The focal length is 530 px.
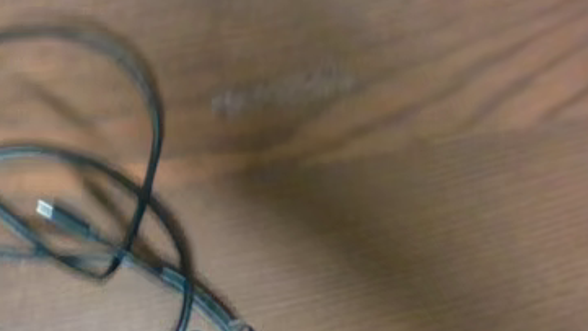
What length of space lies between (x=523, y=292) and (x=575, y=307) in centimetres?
2.9

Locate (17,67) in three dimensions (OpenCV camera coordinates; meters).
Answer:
(-0.159, -0.057, 0.285)

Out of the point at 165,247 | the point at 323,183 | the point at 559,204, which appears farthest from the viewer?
the point at 559,204

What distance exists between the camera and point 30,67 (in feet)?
0.941

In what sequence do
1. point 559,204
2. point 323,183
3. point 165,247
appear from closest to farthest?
point 165,247
point 323,183
point 559,204

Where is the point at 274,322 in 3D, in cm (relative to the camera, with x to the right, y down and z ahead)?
(-1.1, 8.2, 27.6)

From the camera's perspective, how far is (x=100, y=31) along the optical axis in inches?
11.83

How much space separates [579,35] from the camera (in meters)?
0.357

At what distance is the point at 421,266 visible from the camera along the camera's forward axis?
29.8 centimetres

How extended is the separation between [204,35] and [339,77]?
0.083 metres

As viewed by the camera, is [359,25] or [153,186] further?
[359,25]

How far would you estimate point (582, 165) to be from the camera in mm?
332

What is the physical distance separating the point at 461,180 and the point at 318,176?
8.2 centimetres

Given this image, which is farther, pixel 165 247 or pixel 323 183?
pixel 323 183

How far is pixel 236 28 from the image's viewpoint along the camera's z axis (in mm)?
317

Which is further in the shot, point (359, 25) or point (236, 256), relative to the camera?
point (359, 25)

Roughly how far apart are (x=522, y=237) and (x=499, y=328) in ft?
0.172

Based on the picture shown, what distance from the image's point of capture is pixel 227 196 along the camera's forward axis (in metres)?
0.288

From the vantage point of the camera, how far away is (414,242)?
0.301m

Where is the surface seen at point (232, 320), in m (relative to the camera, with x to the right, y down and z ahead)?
(-0.033, 0.081, 0.271)

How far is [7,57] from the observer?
28.6cm

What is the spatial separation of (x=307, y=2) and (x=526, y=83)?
0.455ft

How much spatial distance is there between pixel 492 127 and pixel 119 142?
8.44 inches
